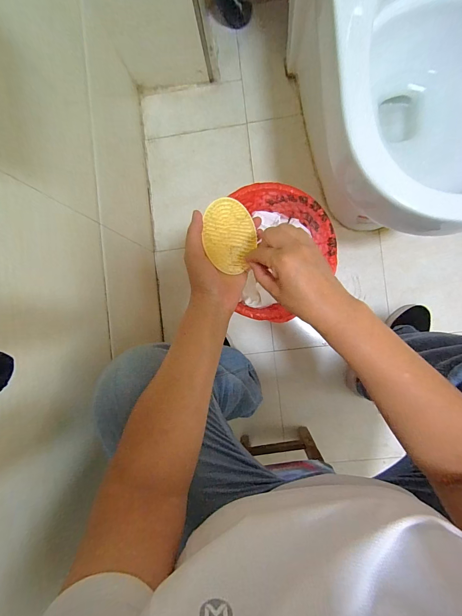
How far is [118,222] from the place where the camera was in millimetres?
621

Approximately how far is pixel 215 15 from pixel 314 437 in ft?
3.732

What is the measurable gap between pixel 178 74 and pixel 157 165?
0.781 ft

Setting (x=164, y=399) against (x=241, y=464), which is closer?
(x=164, y=399)

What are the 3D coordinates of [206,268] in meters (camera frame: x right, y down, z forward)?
(-0.028, -0.047, 0.359)

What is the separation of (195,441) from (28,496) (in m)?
0.193

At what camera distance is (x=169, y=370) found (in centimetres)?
33.3

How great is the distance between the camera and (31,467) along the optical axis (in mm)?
337

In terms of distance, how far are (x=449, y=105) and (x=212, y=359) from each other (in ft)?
2.073

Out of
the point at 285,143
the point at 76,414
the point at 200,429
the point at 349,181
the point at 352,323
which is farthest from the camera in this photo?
the point at 285,143

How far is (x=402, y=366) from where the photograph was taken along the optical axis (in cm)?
29.1

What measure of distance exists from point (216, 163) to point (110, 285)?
0.482m

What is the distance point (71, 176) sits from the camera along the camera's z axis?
473mm

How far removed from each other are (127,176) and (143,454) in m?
0.618

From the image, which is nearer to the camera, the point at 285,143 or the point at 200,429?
the point at 200,429

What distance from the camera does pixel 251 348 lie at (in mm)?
807

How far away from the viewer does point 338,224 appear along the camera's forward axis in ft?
2.618

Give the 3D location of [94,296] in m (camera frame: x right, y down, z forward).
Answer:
(-0.228, -0.019, 0.506)

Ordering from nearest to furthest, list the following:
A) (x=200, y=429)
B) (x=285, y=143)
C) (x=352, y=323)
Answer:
(x=352, y=323), (x=200, y=429), (x=285, y=143)

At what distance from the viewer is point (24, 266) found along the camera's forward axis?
0.356 metres

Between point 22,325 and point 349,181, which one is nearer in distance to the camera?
point 22,325

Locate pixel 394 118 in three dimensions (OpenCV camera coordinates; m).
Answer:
(0.339, -0.394, 0.631)

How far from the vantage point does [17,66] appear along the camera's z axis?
0.377m
